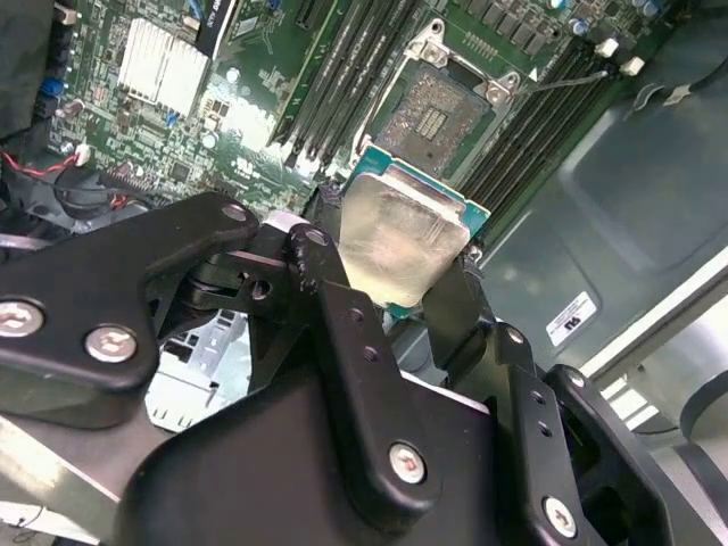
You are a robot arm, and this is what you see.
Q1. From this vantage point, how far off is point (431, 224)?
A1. 5.6in

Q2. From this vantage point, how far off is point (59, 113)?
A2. 11.3in

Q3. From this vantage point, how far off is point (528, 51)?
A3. 10.2in

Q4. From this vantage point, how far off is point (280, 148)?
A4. 11.7in

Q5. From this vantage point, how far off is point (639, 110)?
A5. 10.3in

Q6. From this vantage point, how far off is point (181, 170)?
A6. 12.2in

